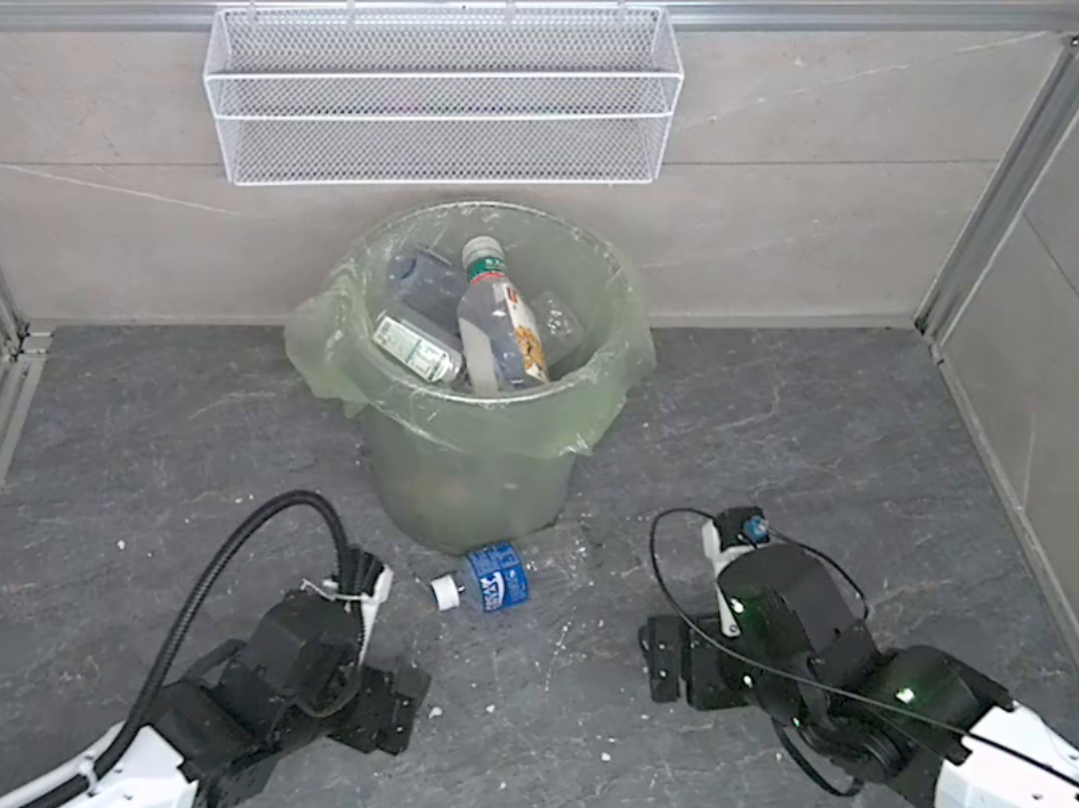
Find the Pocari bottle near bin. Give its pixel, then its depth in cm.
(498, 578), 93.8 cm
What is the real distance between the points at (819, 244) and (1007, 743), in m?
0.769
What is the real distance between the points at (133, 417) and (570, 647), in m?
0.568
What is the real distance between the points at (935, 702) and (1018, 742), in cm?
4.3
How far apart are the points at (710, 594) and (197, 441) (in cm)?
59.1
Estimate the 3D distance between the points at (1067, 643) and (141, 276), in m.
1.109
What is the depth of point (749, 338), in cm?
122.3
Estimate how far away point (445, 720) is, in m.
0.908
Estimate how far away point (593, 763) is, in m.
0.886
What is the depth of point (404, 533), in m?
1.032
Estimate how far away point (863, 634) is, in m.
0.613
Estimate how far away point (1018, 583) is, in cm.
100.3
